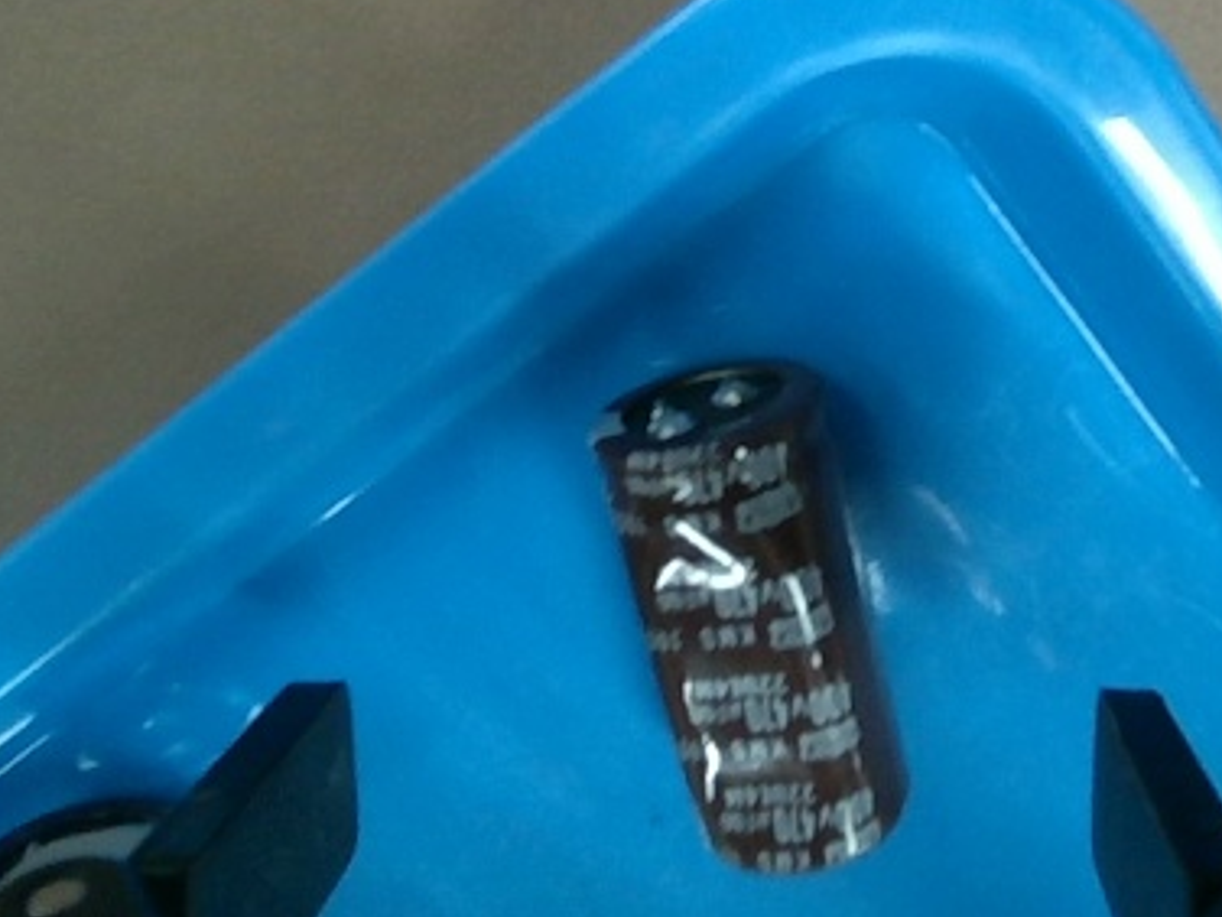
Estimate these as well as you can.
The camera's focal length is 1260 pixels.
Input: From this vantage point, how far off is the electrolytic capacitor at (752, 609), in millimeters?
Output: ~149 mm
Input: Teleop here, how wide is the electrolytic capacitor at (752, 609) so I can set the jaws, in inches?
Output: ~1.0 in
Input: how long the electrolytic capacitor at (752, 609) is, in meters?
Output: ~0.065 m
